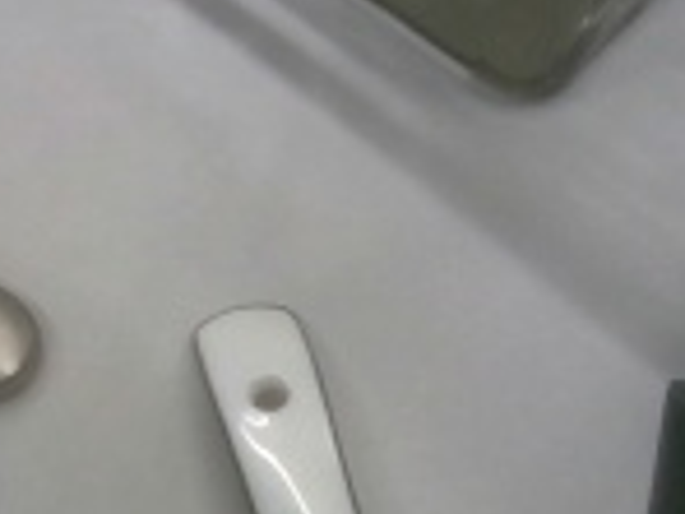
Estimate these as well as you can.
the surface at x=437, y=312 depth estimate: 17.0 centimetres.
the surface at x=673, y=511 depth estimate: 9.6 centimetres.
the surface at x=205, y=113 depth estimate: 18.6 centimetres.
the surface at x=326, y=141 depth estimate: 18.6 centimetres.
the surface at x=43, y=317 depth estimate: 16.1 centimetres.
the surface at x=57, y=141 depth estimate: 17.9 centimetres.
